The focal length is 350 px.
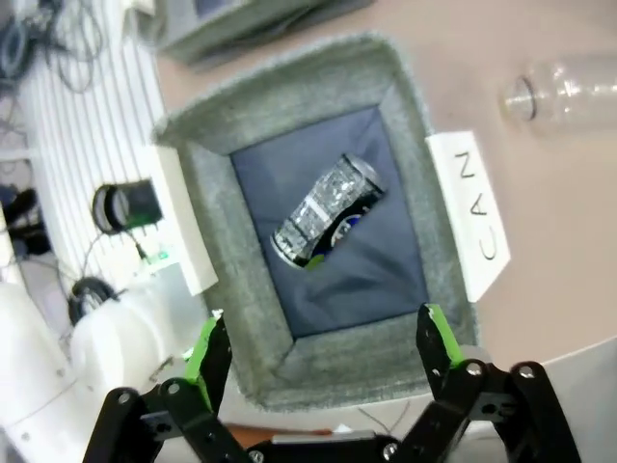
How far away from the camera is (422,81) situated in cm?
31.3

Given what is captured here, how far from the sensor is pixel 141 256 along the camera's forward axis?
56.2cm

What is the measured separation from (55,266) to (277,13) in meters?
0.72

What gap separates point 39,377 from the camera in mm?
238

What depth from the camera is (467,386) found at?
0.09 meters

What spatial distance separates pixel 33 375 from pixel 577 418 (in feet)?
6.45

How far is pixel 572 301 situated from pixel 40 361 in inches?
22.06

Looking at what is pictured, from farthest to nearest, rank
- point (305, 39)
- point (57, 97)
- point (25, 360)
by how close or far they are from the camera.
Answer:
point (57, 97)
point (305, 39)
point (25, 360)

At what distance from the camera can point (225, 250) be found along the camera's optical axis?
0.35m

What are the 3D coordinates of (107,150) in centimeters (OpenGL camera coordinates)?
(-37.2, 16.2, -56.4)

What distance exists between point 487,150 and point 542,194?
7.7cm

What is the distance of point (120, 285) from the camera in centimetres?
60.8

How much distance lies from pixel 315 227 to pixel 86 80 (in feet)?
1.89

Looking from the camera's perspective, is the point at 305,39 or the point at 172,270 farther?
the point at 172,270

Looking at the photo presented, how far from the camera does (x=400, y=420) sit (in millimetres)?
1345

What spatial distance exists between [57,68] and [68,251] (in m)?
0.40

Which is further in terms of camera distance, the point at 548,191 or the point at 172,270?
the point at 172,270

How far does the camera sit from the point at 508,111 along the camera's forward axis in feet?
0.98

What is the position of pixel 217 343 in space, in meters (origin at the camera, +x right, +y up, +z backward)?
(-0.035, -0.040, -0.128)

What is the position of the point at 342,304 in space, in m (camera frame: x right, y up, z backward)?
(0.036, -0.069, -0.368)

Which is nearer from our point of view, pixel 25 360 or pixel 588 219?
pixel 25 360

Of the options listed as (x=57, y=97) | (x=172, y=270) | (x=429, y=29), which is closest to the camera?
(x=429, y=29)

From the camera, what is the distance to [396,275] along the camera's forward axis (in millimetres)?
351
